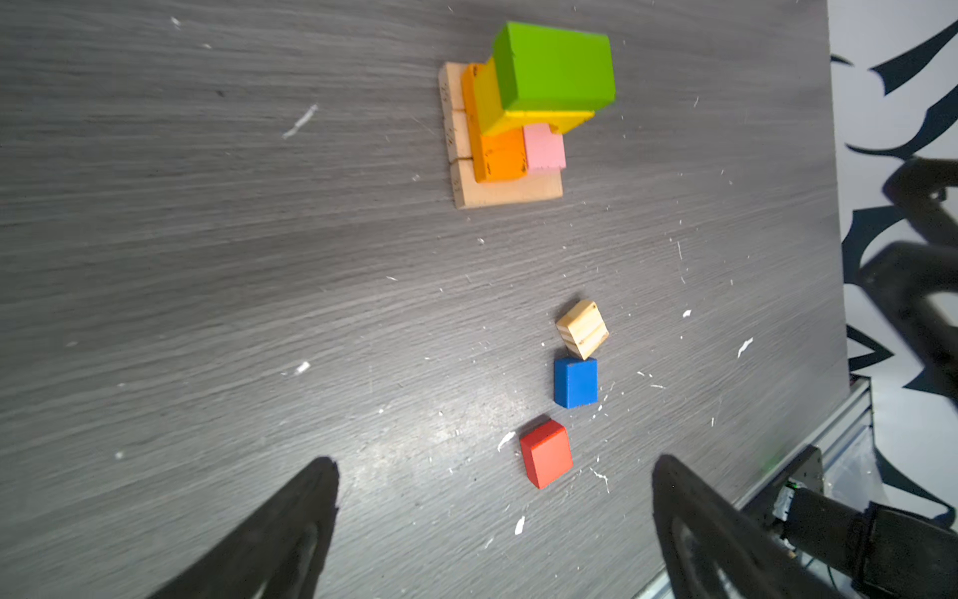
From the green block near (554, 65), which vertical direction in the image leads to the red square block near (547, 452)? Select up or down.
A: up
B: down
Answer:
B
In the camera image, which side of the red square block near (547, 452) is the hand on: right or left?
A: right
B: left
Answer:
B
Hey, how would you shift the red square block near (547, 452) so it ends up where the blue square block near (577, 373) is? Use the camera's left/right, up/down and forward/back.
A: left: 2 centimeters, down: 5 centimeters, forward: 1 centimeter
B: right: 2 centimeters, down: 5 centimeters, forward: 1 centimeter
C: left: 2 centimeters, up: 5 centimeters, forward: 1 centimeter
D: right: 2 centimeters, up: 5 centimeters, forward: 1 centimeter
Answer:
D
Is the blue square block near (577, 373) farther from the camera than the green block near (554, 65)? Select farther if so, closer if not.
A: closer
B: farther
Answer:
B
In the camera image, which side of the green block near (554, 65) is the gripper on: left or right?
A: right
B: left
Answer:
B
